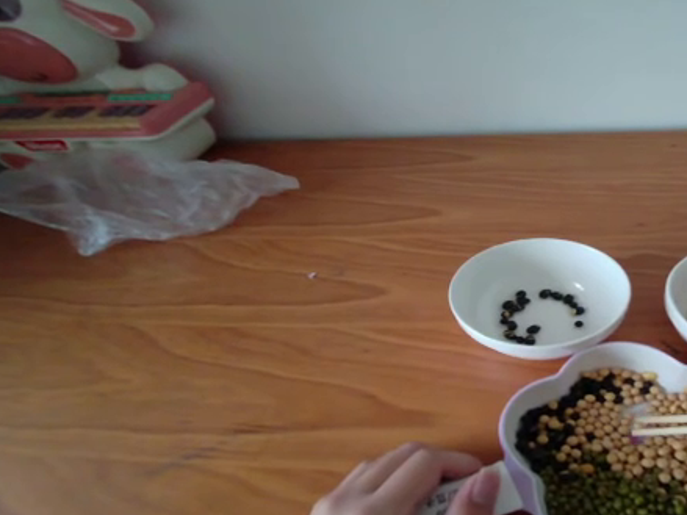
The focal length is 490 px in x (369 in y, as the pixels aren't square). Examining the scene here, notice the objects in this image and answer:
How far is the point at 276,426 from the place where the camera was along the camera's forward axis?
1.109 feet

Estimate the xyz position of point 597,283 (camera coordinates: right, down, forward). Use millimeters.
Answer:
(167, 22, 294)

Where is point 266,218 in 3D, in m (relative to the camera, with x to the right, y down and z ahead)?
(-0.069, -0.052, 0.546)

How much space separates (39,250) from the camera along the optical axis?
62.6 cm

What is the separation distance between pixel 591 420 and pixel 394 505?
0.416 feet

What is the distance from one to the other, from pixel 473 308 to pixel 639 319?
0.122m

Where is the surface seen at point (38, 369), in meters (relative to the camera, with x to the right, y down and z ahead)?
(-0.214, 0.113, 0.456)

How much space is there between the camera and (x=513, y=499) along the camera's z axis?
0.697ft

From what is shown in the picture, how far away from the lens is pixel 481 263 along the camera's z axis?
0.325m

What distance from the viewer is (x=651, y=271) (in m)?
0.328

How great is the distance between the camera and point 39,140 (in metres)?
0.636

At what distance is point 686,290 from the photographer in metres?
0.279

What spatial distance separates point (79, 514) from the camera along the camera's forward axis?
0.338 m

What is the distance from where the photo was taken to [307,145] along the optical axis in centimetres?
66.2
